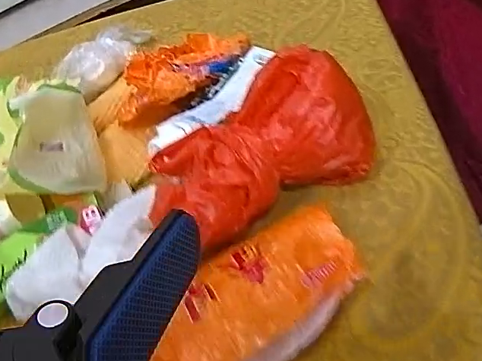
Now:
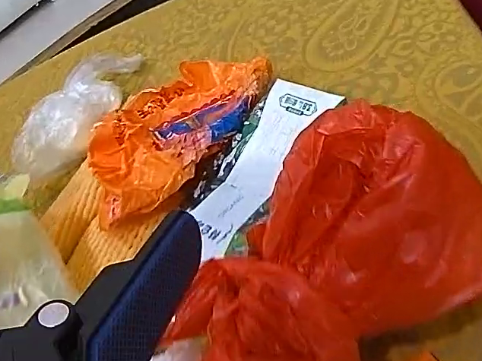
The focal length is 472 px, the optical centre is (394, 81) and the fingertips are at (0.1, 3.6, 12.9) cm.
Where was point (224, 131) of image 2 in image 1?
[216, 70]
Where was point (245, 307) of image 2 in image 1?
[218, 140]
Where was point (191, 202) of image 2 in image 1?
[189, 109]
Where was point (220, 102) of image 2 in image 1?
[213, 58]
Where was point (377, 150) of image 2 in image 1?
[305, 68]
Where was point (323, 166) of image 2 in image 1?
[276, 74]
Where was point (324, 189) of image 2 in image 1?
[274, 87]
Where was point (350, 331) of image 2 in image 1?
[276, 166]
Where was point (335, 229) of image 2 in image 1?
[277, 107]
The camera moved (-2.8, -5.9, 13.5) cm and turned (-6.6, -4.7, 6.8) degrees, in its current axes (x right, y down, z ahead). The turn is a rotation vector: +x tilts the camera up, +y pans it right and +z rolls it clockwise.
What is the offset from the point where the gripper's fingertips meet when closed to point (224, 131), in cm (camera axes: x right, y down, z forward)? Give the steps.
Match in image 1: (216, 70)
Lens distortion: small
Corrected for the turn = (216, 70) rotated by (6.6, 4.7, -6.8) degrees = (255, 35)
Parallax in y = 35 - 131 = -96 px
Pixels from centre = 35 - 81 = -46 px
Depth = (focal length * move down - pixels from centre * move ahead) / parallax = (472 * (-5.9) - (-46) * 13.5) / (-96) = (-2784.8 - (-621)) / (-96) = -2163.8 / (-96) = 22.5 cm
Right of the camera ~ -8.5 cm
Down from the camera ~ 2.5 cm
Offset = (right, down, depth) - fingertips = (-8.5, 2.5, 22.5) - (0.1, 3.6, 12.9) = (-8.6, -1.1, 9.6) cm
Between the fingers? no
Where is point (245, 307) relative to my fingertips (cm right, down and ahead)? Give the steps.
Match in image 1: (218, 140)
Lens distortion: too large to triangulate
Estimated depth ~ 13.7 cm
Right of the camera ~ -4.9 cm
Down from the camera ~ 7.4 cm
Offset = (right, down, depth) - fingertips = (-4.9, 7.4, 13.7) - (0.1, 3.6, 12.9) = (-5.0, 3.8, 0.8) cm
Between the fingers? no
